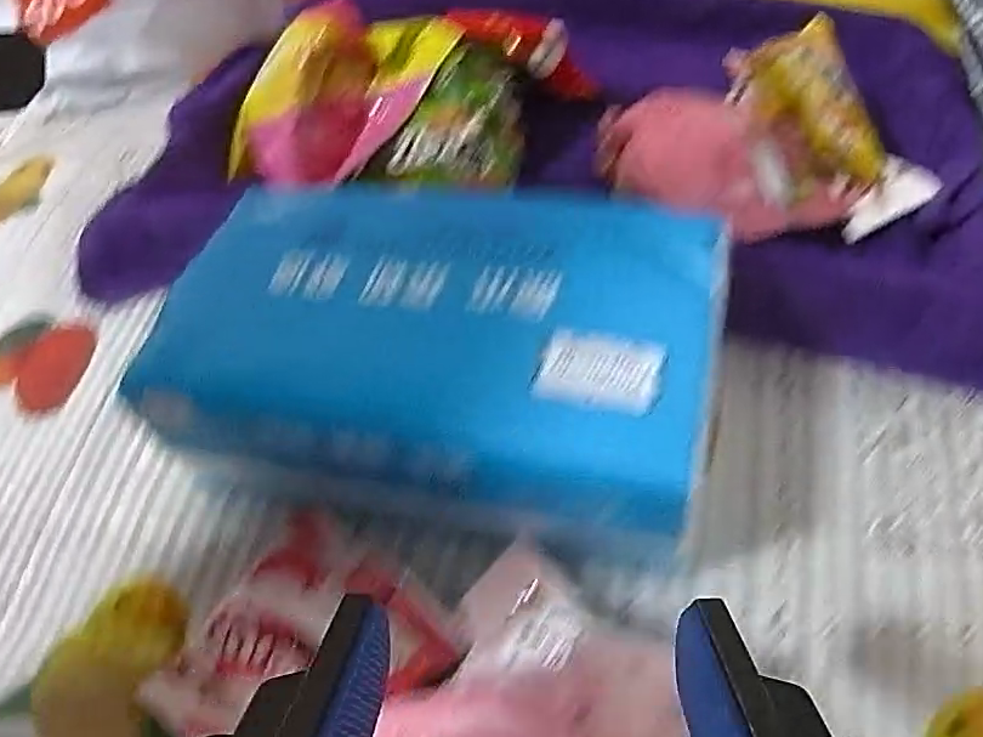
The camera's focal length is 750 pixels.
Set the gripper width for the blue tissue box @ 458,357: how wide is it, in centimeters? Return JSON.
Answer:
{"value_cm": 8.8}
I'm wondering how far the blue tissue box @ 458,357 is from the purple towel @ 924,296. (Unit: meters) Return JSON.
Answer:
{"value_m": 0.139}
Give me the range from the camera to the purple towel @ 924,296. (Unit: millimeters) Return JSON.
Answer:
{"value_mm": 199}
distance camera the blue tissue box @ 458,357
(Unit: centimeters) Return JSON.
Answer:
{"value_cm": 17.0}
